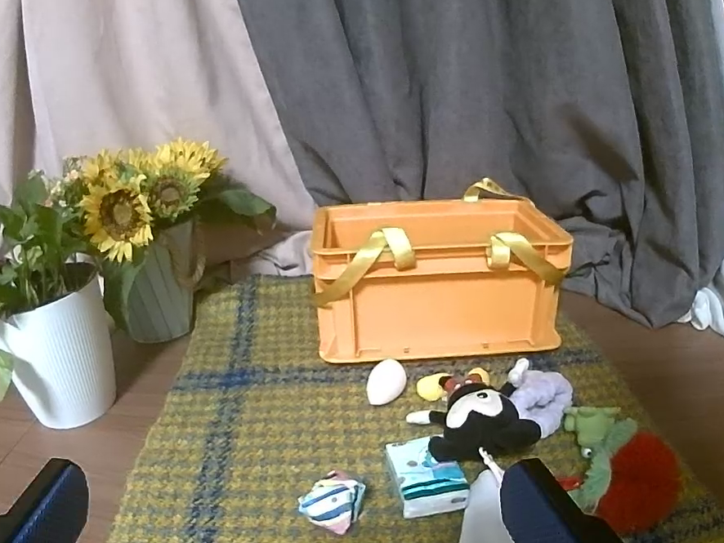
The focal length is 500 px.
From which side should air be blown at the black-and-white plush to move it away from the photo's middle, right or left?
=> left
If the plant tows the white pouch behind it, which way is the pair heading in the image, left or right?
=> left
If you slide a card upward over the picture from the bottom, which of the white pouch or the lilac scrunchie disappears sooner?
=> the white pouch
If a visual-servo error is the lilac scrunchie's pixel position minus the tissue pack's, does the x part of that error point left or right?
=> right
Which way would a fan aimed from the black-and-white plush at the plant push the air, left or right as seen by the camera?
=> left
For a person standing where the camera is and facing the same way, which hand, right or left, is farther from the lilac scrunchie?
=> left
